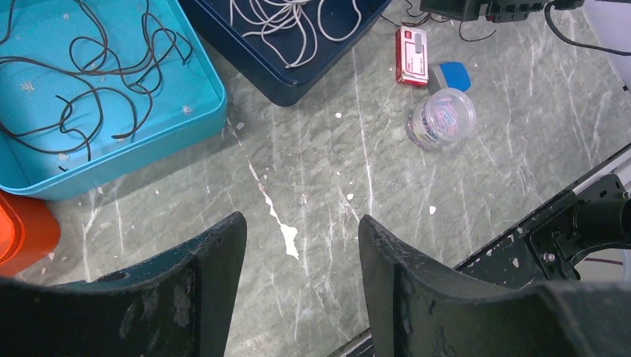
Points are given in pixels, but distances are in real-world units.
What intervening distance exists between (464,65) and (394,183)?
0.204 m

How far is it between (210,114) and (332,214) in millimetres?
164

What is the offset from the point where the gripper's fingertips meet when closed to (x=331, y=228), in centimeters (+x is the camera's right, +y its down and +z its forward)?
(2.4, 3.5, 20.0)

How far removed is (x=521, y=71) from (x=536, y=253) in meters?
0.259

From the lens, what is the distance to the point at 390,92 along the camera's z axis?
0.397 meters

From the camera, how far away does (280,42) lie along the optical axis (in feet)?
1.195

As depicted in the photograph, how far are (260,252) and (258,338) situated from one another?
0.082m

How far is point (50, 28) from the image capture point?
302 mm

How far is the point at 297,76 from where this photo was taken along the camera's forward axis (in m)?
0.361

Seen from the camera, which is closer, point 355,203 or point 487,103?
point 355,203

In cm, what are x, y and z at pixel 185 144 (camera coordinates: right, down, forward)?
(-12.6, -3.5, 31.2)

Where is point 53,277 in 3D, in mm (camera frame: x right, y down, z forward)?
(-227, 85, 276)

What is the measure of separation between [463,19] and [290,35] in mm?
183

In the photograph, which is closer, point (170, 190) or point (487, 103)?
point (170, 190)

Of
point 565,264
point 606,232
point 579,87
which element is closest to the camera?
point 606,232

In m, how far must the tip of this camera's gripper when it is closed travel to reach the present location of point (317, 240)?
0.200

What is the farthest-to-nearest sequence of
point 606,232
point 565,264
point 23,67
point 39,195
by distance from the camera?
point 565,264
point 606,232
point 23,67
point 39,195

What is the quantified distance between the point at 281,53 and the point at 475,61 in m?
0.274

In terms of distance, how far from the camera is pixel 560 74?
0.483 metres

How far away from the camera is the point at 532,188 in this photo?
433 millimetres

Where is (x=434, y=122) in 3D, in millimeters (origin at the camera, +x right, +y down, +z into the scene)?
(130, -63, 347)

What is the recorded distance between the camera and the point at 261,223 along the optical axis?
331 mm

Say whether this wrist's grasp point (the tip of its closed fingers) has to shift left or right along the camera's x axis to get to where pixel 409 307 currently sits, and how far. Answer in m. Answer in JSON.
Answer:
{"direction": "right", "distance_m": 0.027}

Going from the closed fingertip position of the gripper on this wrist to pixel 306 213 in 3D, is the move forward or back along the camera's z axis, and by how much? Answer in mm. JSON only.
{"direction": "forward", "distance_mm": 196}

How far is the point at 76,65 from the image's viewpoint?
297 mm

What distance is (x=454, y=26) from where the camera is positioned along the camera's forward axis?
441 mm

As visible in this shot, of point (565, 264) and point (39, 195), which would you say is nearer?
point (39, 195)
